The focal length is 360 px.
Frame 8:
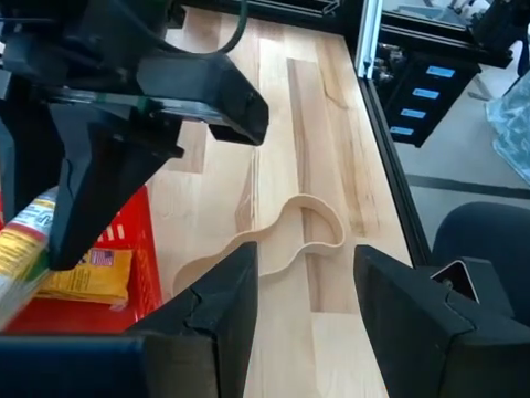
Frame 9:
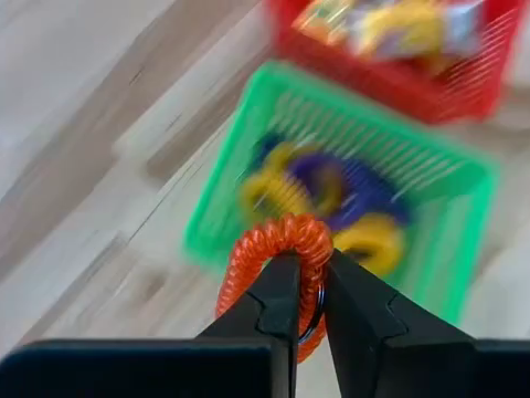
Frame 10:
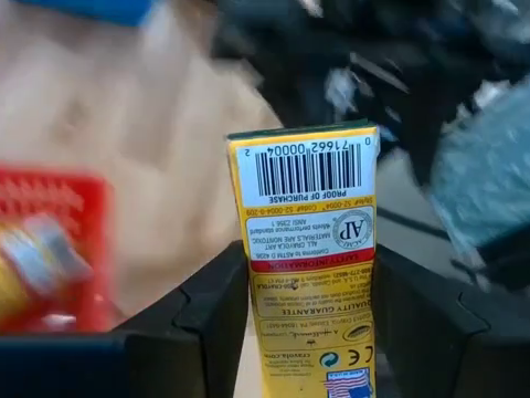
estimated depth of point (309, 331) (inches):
3.9
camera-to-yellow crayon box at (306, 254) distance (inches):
3.6
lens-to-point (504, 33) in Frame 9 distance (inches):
9.0
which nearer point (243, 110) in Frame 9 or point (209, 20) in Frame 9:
point (243, 110) in Frame 9
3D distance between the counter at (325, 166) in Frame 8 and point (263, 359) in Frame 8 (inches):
7.6
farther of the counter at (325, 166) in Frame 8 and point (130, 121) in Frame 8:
counter at (325, 166) in Frame 8
